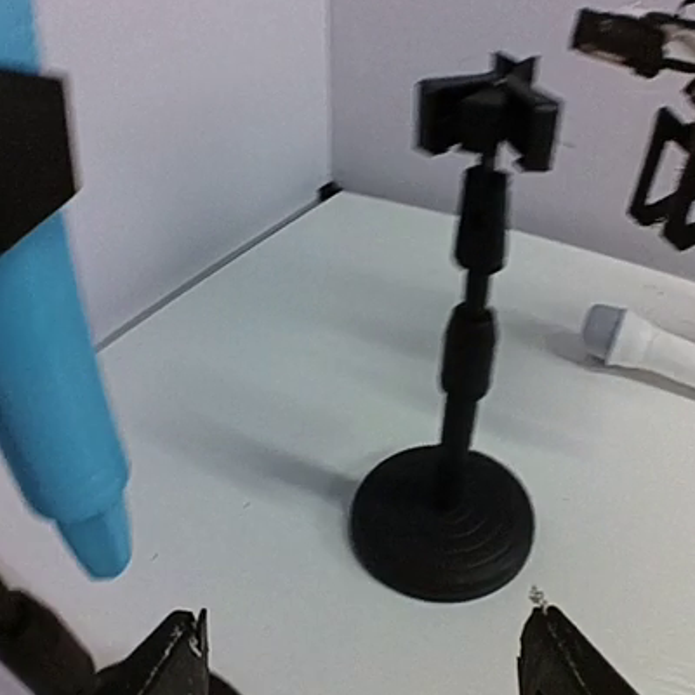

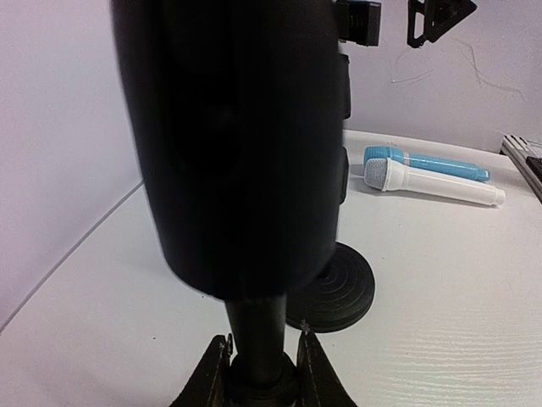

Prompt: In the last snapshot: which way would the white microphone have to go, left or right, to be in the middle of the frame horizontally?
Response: left

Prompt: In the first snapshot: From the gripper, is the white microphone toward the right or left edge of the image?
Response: right

